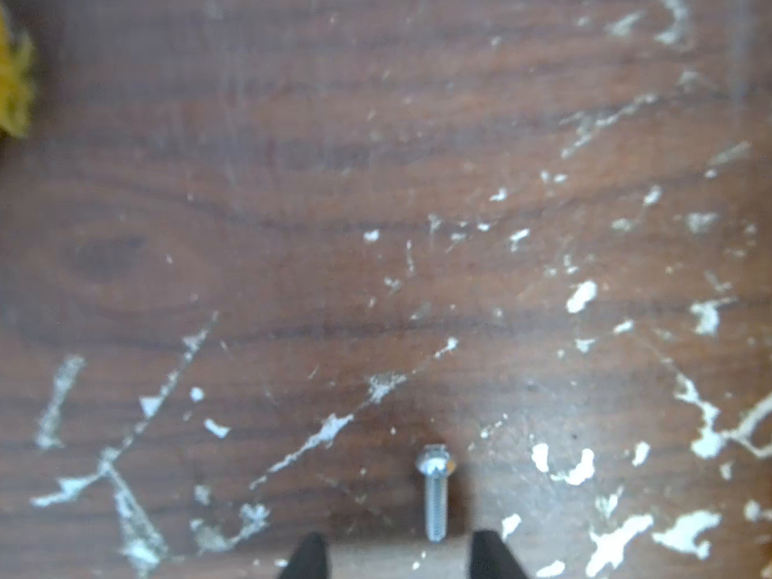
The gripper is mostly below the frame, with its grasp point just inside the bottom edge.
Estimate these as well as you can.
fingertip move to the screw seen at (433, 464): Right 0.4 in, up 0.7 in, forward 0.4 in.
